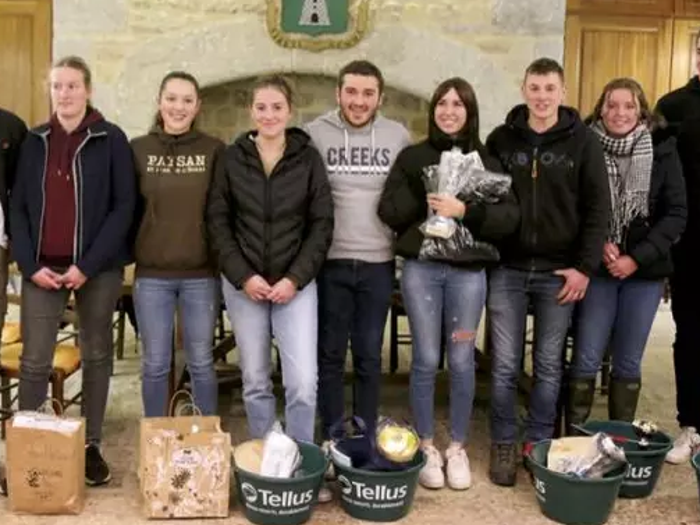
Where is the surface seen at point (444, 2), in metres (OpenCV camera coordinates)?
(0.67, -1.85, 7.00)

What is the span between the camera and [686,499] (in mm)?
3557

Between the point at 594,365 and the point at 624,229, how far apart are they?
517 millimetres

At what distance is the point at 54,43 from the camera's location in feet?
22.5

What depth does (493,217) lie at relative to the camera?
3.36m

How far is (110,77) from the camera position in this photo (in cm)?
688

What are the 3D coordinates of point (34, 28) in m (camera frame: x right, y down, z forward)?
(-2.38, -1.77, 7.27)

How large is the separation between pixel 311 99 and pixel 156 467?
4.74m

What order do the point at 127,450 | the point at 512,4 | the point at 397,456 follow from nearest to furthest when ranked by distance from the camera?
the point at 397,456 < the point at 127,450 < the point at 512,4

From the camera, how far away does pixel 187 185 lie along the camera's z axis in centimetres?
332

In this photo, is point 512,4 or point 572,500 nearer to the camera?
point 572,500

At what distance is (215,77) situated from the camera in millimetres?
6904

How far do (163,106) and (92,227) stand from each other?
1.57ft

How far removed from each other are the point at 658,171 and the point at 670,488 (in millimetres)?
1155

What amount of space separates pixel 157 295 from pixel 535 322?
1379 millimetres

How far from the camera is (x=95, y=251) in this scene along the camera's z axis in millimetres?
3258

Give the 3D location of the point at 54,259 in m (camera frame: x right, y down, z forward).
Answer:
(-1.01, -0.01, 3.29)

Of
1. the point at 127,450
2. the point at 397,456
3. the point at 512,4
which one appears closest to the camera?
the point at 397,456

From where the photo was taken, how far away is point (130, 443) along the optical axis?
157 inches

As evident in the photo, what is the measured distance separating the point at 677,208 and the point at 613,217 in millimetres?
224

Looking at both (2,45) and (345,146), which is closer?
(345,146)

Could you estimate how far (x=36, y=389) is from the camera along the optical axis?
339 centimetres

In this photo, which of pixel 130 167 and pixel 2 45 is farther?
pixel 2 45
